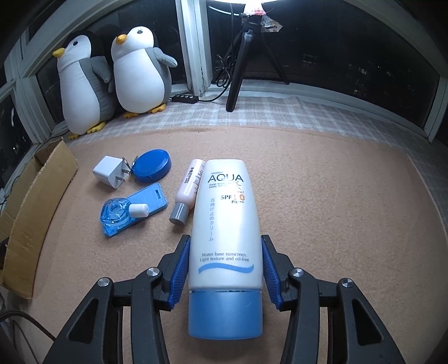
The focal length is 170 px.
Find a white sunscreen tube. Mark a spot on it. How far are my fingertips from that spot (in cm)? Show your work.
Where the fingertips would meet: at (226, 242), depth ≈ 12.9 cm
White sunscreen tube: at (225, 224), depth ≈ 10.5 cm
Ahead = object depth − fingertip depth = 10.5 − 12.9 = -2.4 cm
Right of the fingertips ≈ -0.1 cm
Down from the fingertips ≈ -1.9 cm
Straight-line distance = √(ahead² + right² + down²) = √((-2.4)² + (-0.1)² + (-1.9)²) = 3.1 cm
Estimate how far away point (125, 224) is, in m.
0.153
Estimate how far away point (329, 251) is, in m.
0.131
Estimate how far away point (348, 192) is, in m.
0.169
